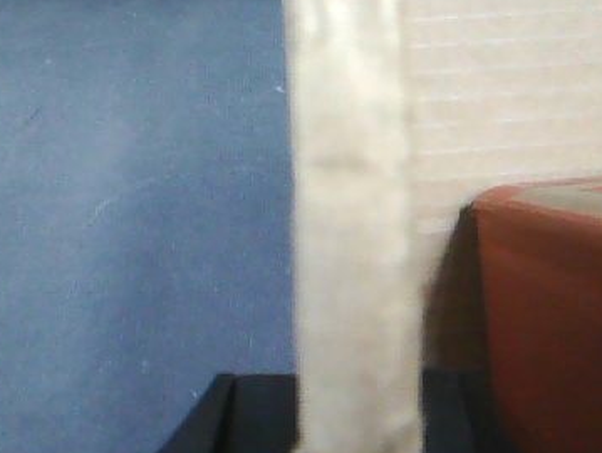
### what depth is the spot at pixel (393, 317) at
75 mm.

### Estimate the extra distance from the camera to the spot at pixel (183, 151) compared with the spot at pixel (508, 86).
399 mm.

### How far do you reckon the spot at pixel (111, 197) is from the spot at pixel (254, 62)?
177 mm.

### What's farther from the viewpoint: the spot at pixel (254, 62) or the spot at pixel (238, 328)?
The spot at pixel (254, 62).

